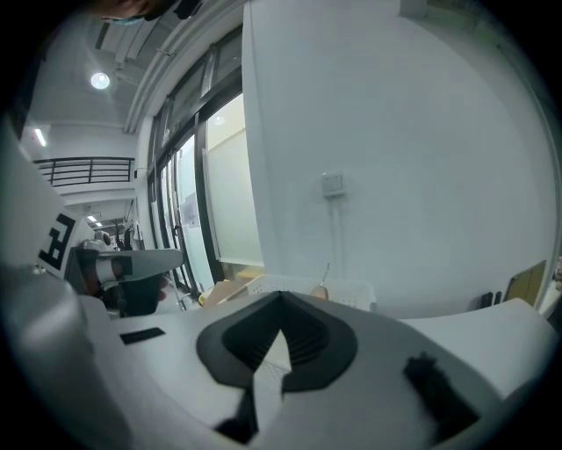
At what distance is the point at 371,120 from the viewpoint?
36.5cm

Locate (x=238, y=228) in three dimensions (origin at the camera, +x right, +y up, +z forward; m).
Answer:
(-0.410, -0.006, 1.212)

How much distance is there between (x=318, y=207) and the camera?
517mm

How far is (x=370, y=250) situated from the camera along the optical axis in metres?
0.45

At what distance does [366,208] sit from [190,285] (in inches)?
101.02

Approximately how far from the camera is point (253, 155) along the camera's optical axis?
595 mm

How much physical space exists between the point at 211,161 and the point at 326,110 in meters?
1.32

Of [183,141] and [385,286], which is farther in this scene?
[183,141]

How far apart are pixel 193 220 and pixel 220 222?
51.4 cm

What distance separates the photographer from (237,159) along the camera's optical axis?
1.10 meters

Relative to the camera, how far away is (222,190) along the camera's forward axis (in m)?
1.25

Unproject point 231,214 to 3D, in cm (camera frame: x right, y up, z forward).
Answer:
(-48.9, 12.2, 123.2)

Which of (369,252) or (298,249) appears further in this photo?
(298,249)

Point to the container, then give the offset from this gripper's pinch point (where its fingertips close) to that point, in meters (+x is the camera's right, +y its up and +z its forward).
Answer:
[356,287], offset (0.208, -0.110, 0.207)

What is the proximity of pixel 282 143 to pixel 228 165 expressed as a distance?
0.84 meters

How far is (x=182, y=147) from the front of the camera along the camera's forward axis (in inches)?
59.49

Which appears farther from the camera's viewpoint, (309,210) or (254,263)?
(254,263)

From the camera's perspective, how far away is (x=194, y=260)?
1694mm
